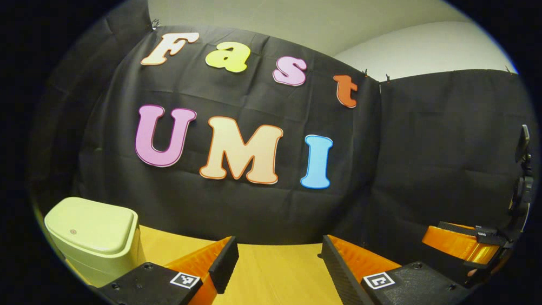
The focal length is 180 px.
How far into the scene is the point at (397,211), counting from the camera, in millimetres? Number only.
646
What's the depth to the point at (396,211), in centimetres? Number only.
64.8
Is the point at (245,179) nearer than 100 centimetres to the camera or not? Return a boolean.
true
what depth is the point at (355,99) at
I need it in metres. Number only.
0.896
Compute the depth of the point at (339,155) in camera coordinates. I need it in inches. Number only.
31.5
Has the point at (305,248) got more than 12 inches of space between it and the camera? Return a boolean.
true
